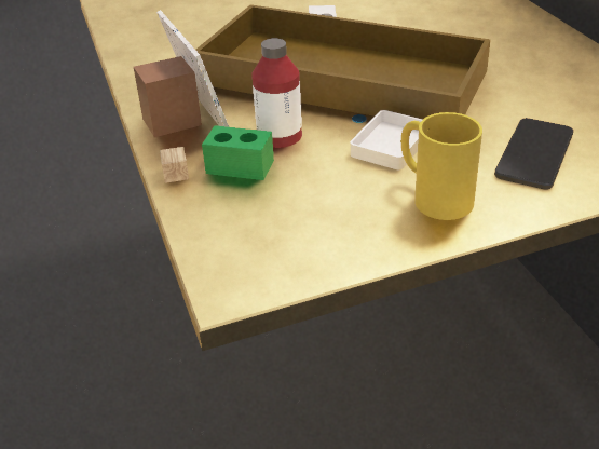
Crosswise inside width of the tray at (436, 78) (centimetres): 17
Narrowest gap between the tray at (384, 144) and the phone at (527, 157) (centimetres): 10
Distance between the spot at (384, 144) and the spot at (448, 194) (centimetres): 17
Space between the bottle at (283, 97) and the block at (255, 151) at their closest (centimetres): 3
